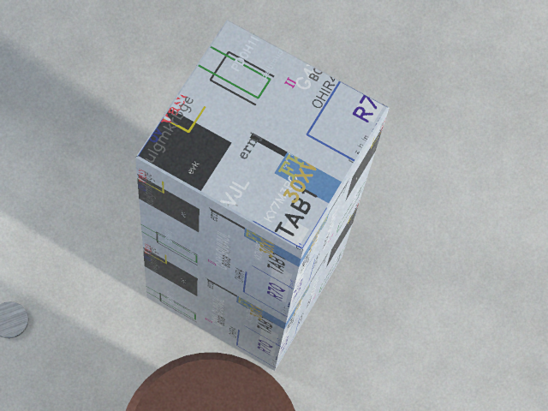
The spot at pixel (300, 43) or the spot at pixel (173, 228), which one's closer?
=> The spot at pixel (173, 228)
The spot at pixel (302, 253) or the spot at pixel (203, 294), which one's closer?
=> The spot at pixel (302, 253)
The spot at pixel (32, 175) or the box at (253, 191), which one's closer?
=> The box at (253, 191)
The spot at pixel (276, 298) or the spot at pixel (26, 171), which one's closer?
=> The spot at pixel (276, 298)
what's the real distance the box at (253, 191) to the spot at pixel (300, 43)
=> 244 millimeters
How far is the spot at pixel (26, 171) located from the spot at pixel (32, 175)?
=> 4 millimeters
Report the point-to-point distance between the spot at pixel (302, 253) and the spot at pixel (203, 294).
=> 129 millimeters
